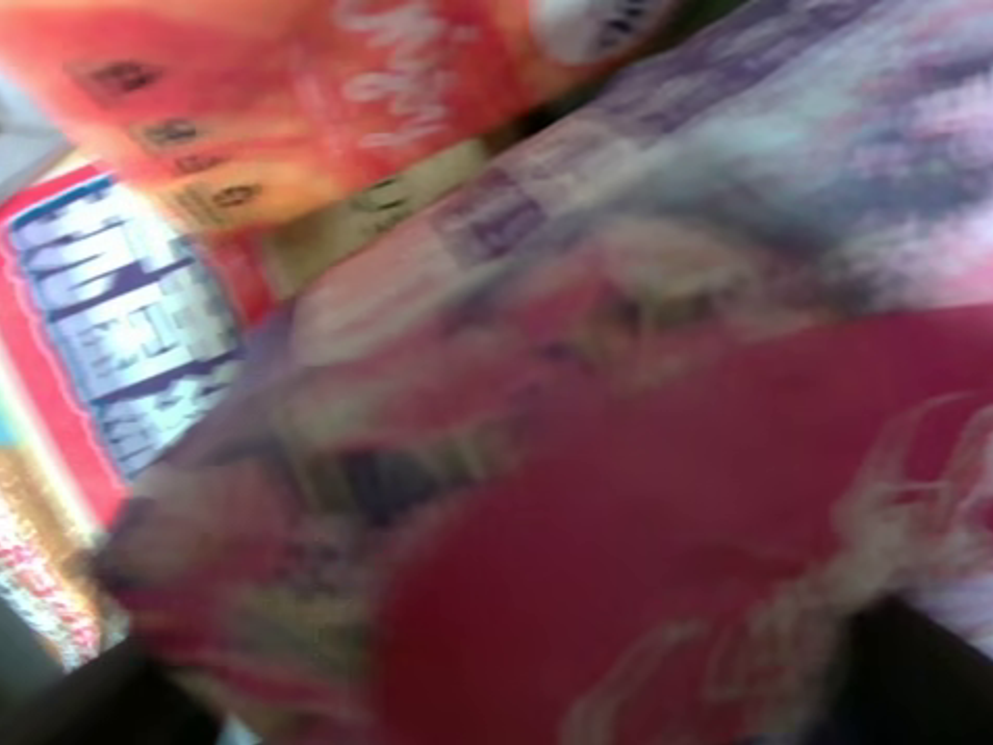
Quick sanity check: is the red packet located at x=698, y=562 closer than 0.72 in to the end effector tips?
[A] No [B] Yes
A
